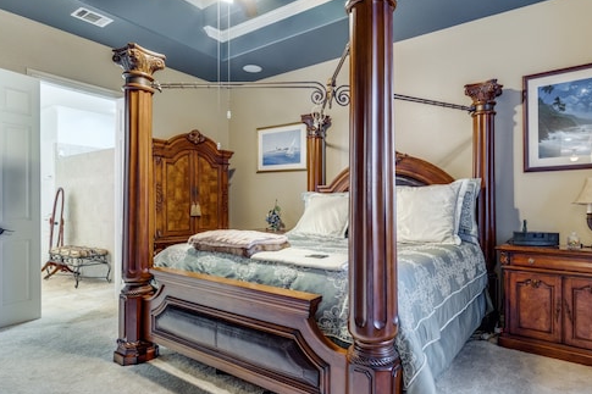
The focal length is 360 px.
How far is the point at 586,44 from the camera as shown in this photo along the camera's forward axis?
2.87 meters

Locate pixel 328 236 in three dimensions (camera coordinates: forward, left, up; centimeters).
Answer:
(320, -30, -35)

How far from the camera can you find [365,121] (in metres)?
1.41

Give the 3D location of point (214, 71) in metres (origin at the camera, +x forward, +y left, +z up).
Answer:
(4.93, 1.08, 1.67)

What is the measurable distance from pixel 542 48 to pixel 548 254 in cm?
183

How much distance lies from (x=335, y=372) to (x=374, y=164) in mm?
914

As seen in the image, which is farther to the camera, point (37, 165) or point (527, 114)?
point (37, 165)

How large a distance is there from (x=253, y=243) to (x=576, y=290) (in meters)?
2.25

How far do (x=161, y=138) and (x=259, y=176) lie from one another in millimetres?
1367

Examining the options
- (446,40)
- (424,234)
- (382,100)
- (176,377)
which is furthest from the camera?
(446,40)

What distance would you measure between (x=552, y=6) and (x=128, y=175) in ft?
12.1

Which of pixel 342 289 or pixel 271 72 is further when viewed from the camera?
pixel 271 72

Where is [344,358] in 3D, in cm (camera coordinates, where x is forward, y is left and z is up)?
(150, -21, -68)

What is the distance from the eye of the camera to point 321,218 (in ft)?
11.0

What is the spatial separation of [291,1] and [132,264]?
294cm

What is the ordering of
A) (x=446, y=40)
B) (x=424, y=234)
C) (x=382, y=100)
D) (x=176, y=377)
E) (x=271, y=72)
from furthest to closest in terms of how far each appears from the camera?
(x=271, y=72), (x=446, y=40), (x=424, y=234), (x=176, y=377), (x=382, y=100)

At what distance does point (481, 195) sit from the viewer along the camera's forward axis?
120 inches

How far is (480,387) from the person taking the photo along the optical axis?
2.08 m

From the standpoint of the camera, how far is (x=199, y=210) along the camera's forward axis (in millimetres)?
4616

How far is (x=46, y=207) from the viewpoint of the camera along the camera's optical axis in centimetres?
648

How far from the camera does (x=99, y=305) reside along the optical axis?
4.08m

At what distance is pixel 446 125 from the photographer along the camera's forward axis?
3.56 metres
